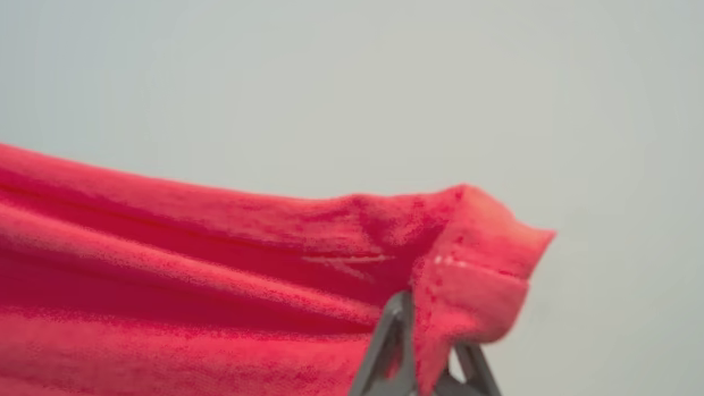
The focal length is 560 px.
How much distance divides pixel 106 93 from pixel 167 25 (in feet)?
0.345

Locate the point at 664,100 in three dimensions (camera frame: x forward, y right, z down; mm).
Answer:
(461, 267, -84)

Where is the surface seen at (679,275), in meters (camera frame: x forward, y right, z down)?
(0.495, 0.310, 0.072)

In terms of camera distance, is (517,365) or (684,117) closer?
(684,117)

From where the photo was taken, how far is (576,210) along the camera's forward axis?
1.668ft

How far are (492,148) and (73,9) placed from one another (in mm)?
440

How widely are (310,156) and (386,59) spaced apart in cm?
12.2

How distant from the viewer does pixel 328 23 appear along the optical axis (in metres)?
0.529

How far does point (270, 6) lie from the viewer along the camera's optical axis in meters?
0.542

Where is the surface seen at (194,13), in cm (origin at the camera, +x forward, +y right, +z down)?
(56.5, -14.8, -17.4)

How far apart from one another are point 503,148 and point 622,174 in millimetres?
110

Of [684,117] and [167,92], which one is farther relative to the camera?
[167,92]

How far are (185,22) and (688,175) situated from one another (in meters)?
0.490

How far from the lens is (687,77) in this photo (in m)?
0.450

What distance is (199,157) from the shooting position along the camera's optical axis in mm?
606

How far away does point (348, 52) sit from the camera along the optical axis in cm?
53.2

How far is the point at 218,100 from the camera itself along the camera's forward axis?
22.93 inches

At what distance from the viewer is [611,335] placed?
0.527 m

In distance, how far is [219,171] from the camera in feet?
1.979

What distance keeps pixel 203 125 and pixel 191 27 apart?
93 mm
